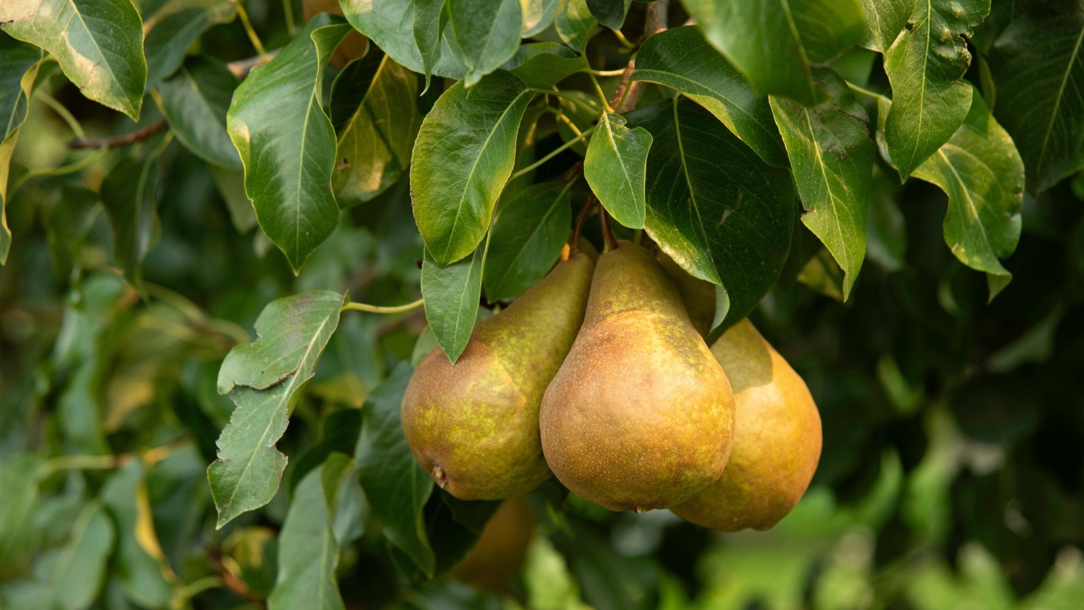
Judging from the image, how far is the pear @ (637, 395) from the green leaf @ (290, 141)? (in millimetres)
Approx. 178 mm.

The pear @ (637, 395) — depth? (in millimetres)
Approx. 525 mm.

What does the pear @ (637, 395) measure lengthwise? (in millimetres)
Approx. 95 mm.

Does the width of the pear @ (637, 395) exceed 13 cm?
No.

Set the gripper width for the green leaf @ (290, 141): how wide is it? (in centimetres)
Approx. 4.0 cm.

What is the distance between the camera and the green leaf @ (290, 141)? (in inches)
Approx. 23.4 in.

